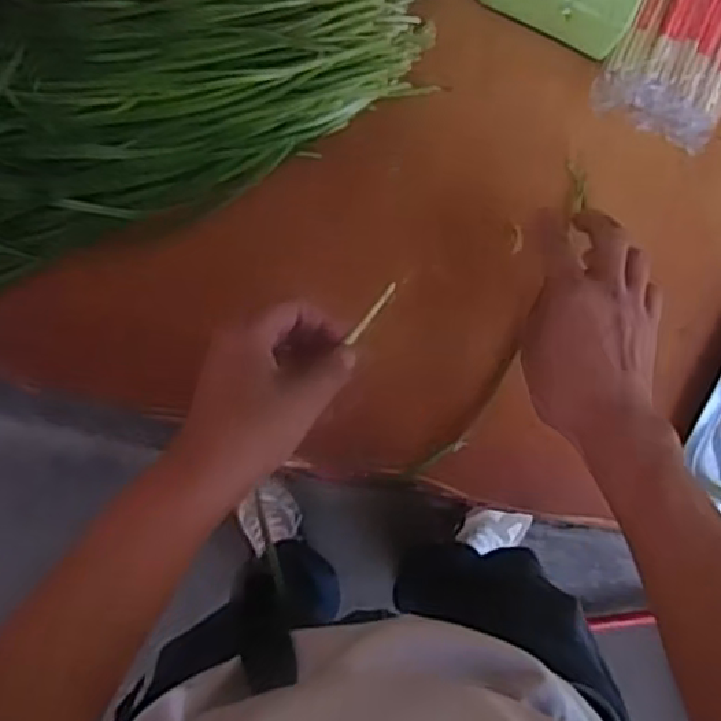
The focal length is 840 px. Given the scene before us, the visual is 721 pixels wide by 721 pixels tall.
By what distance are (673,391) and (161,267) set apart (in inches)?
15.37

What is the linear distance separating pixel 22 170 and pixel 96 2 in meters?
0.124

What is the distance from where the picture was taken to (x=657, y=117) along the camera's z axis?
61.7 centimetres

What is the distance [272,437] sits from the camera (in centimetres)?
47.1

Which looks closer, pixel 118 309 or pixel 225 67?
pixel 225 67

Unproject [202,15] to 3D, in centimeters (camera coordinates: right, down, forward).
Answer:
(-10.3, -22.8, 55.2)

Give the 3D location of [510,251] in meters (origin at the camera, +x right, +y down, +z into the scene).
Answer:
(0.115, -0.084, 0.627)

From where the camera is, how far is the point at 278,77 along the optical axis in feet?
1.760

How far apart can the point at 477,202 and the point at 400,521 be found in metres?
0.784

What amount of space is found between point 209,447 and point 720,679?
0.956ft

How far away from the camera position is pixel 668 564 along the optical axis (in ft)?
1.489

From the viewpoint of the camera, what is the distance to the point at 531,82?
2.040 ft

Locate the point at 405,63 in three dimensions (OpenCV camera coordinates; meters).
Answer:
(0.031, -0.202, 0.557)

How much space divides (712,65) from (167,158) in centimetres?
40.5

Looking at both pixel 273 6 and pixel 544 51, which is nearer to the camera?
pixel 273 6

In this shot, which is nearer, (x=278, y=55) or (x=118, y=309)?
(x=278, y=55)

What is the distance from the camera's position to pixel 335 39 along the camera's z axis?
53.1cm

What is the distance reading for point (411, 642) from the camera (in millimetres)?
536

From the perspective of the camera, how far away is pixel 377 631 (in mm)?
536

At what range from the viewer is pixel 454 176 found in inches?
24.81

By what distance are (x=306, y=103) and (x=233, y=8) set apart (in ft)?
0.259
